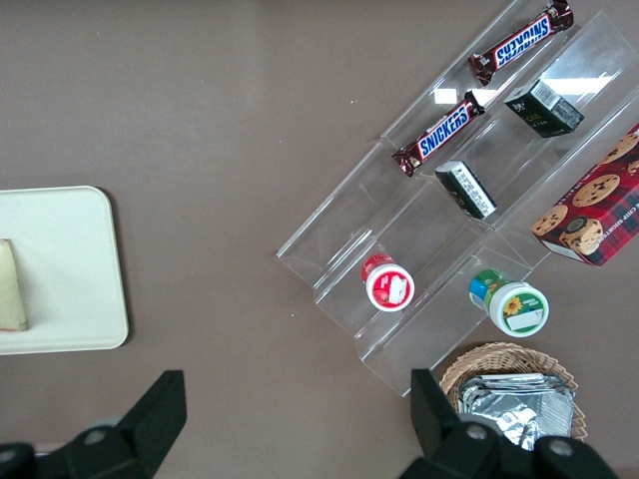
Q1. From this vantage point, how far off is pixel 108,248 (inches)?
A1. about 24.2 inches

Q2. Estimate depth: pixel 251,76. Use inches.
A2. about 22.6 inches

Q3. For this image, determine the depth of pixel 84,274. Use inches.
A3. about 24.6 inches

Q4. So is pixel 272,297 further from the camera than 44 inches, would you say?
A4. nope

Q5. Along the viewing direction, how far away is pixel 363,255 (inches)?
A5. about 22.6 inches

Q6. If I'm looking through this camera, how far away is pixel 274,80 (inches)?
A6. about 22.6 inches

